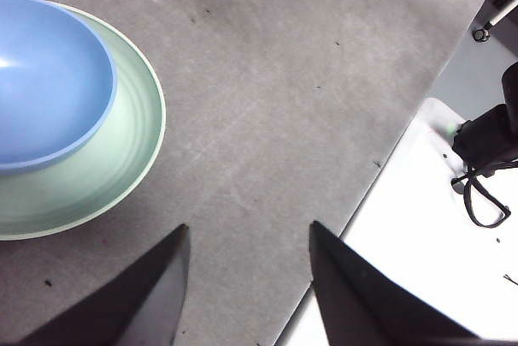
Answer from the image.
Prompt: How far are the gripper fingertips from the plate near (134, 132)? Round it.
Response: 20 centimeters

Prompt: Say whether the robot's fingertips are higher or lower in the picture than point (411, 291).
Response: higher

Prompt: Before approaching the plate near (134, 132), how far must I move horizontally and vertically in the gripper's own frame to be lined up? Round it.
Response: 9 centimeters to the left and 3 centimeters down

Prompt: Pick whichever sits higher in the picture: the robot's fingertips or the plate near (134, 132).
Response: the plate near (134, 132)

